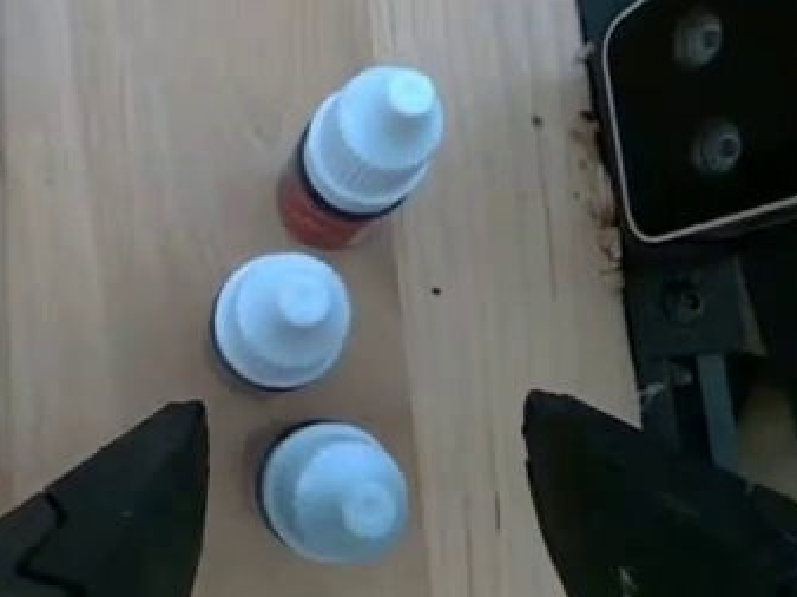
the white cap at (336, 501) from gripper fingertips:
26 millimeters
